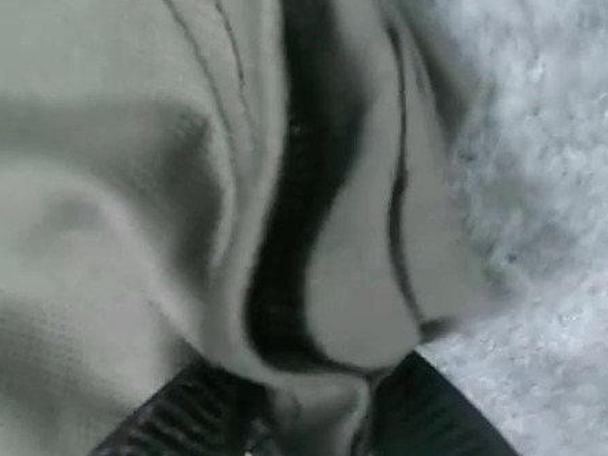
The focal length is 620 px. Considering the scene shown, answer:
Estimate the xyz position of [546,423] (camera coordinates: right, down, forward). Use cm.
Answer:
(5.2, 4.2, 12.9)

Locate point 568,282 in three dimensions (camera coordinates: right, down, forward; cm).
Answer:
(5.1, 1.0, 11.7)

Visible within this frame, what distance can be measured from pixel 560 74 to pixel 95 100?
0.08 m

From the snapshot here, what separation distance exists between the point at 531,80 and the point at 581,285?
4.0 centimetres

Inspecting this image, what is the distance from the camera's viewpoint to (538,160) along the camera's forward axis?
110mm

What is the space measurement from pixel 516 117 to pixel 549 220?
0.02m

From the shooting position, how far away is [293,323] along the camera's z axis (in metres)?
0.12

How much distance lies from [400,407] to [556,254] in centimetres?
4.2

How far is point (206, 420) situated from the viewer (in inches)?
4.00

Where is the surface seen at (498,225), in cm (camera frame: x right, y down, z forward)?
(3.7, 0.0, 11.6)

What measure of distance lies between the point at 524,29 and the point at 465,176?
0.03 meters

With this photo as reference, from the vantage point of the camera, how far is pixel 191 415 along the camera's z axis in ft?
0.33

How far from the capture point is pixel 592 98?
0.10 m

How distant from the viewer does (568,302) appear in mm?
118

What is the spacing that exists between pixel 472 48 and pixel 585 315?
0.183 ft

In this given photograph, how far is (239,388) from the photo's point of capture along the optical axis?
115 millimetres

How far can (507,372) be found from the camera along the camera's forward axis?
126 millimetres

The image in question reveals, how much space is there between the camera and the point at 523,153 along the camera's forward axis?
110 mm
